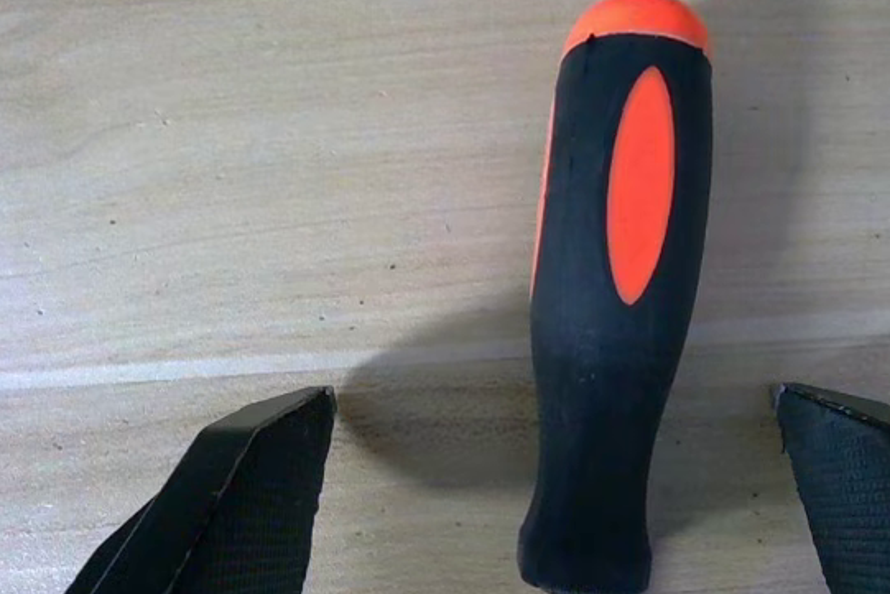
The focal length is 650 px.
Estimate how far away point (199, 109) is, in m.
0.112
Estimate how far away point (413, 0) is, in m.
0.112
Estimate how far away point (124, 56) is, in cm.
11.5
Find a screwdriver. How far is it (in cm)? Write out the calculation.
Pixel: (622, 208)
Endpoints: (534, 361), (673, 373)
Apparent span = sqrt((673 - 534)^2 + (373 - 361)^2) = 140 px
True span: about 1.9 cm
Distance = focal length * true span / apparent span = 650 * 1.9 / 140 = 8.8 cm
